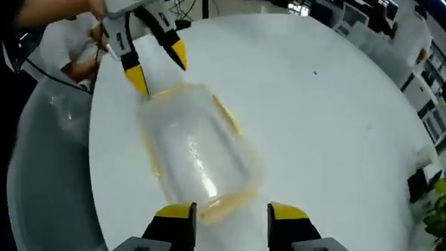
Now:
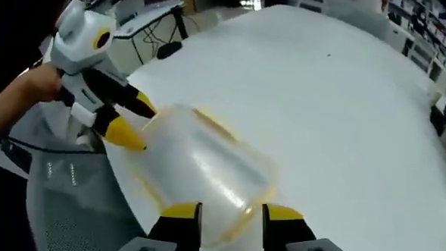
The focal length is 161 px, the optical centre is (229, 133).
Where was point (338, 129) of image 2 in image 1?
[269, 137]
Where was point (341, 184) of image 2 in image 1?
[237, 186]
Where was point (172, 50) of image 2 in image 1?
[180, 26]
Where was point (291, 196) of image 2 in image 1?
[185, 170]
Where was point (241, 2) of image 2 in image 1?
[289, 5]
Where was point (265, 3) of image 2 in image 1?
[309, 13]
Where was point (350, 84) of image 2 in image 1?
[319, 105]
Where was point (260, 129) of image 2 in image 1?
[196, 110]
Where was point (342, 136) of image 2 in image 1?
[268, 146]
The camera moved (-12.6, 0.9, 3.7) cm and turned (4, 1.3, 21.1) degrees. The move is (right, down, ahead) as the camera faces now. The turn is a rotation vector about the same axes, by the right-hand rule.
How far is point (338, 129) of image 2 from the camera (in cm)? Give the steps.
Match in image 1: (269, 137)
Lens distortion: too large to triangulate
Depth ≈ 23.2 cm
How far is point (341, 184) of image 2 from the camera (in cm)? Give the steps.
Match in image 1: (237, 186)
Lens distortion: too large to triangulate
Depth ≈ 18.2 cm
